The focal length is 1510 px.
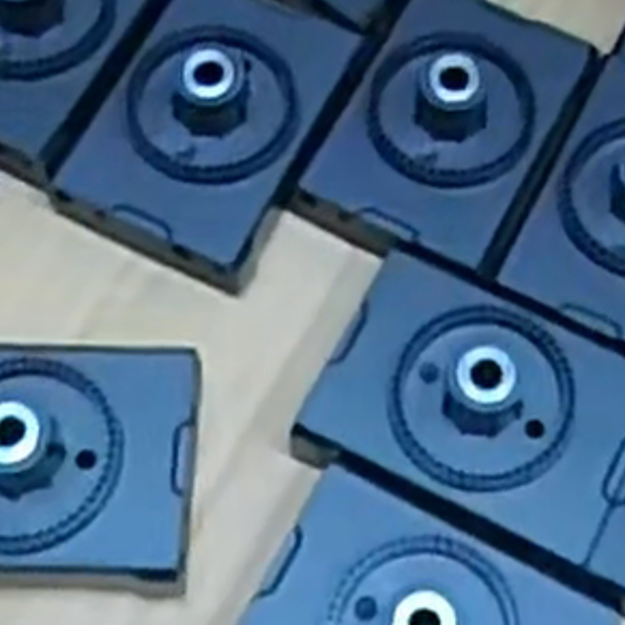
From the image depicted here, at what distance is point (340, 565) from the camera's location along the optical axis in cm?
27.0

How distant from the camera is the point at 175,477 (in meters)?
0.276

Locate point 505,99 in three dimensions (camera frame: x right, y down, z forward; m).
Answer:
(0.039, -0.043, 0.302)

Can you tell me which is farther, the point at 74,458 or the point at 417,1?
the point at 417,1

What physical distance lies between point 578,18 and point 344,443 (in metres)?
0.111

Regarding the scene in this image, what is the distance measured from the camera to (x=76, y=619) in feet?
0.931

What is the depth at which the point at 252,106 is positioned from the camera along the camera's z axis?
0.989ft

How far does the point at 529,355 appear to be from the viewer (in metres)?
0.282

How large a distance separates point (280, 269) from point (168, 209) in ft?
0.087

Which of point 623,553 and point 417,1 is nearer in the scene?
point 623,553

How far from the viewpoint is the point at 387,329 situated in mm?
284

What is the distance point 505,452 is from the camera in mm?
276

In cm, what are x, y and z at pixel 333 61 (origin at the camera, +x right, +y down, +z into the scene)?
(0.4, -5.1, 30.6)

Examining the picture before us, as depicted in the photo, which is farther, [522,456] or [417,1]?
[417,1]

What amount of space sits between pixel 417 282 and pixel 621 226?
4.1 centimetres

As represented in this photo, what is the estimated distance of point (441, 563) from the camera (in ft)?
0.884

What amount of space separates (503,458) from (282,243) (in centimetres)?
6.5

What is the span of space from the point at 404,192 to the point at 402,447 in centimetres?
5.2

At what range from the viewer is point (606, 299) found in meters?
0.285

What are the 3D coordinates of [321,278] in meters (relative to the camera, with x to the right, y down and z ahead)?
(0.002, -0.007, 0.306)

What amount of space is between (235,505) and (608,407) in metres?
0.072
